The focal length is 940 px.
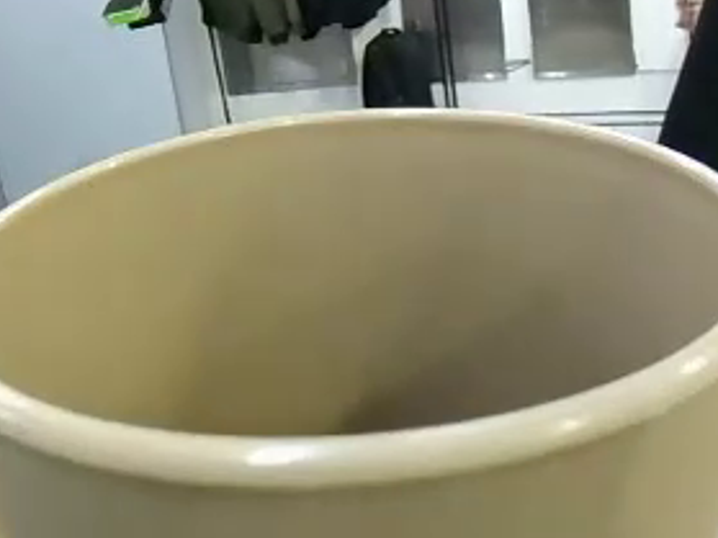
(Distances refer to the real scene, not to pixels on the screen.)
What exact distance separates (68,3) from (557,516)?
4.31 m

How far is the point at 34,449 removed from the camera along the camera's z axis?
2.49 inches

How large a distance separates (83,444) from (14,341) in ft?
0.12

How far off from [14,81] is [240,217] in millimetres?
4452

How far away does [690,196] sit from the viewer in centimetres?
9.7

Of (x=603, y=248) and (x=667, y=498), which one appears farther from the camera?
(x=603, y=248)

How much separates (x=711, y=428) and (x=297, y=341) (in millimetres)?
73

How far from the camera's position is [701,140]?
4.589 ft

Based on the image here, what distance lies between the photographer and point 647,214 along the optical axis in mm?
104

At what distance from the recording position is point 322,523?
0.06m

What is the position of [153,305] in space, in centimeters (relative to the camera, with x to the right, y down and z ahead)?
(-2.6, 0.4, 11.8)

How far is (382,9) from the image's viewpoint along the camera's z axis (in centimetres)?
391.1

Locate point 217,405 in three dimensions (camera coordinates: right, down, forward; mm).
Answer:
(-20, 19, 129)

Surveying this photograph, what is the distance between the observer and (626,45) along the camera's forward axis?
3.88 meters

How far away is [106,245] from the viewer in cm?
11.1

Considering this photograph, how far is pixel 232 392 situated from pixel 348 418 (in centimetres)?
1.9

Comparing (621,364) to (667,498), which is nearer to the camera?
(667,498)

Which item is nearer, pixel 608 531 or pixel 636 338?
pixel 608 531

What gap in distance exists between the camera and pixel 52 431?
0.207ft

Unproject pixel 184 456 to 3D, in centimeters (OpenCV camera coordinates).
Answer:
(-1.2, 1.2, 6.1)

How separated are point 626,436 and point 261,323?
0.07 m
